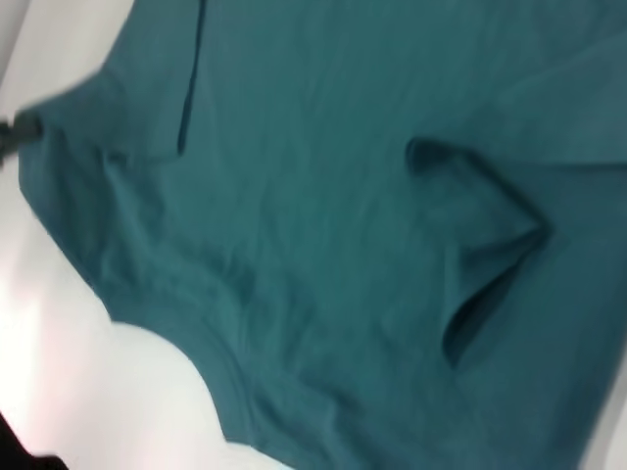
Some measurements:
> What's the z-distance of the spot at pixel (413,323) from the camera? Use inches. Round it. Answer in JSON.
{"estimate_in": 11}
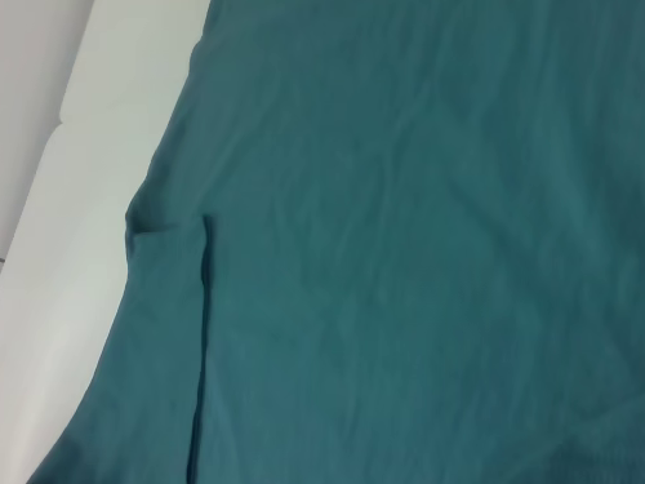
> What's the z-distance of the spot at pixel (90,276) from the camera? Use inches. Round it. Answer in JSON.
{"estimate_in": 26}
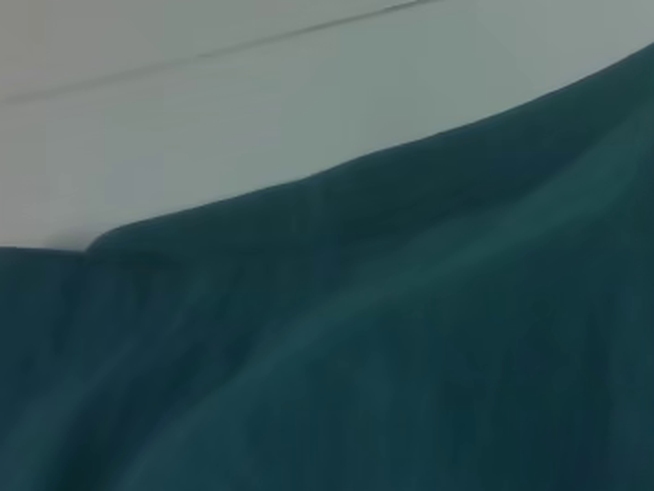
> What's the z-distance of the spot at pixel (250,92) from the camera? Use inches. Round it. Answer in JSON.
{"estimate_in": 15}
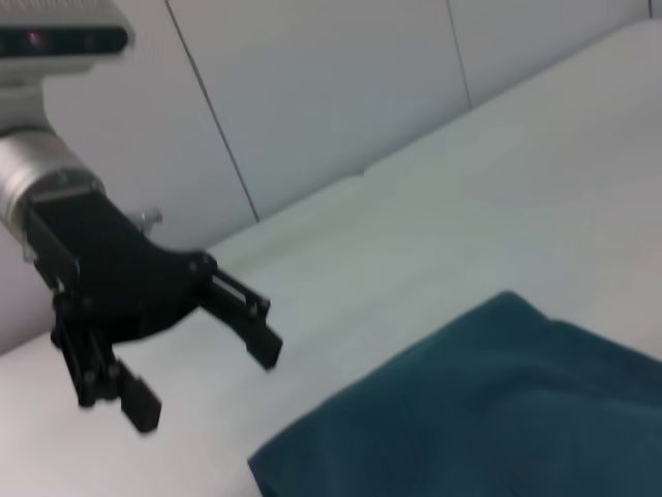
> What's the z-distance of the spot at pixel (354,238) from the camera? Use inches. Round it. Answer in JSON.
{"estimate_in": 28}
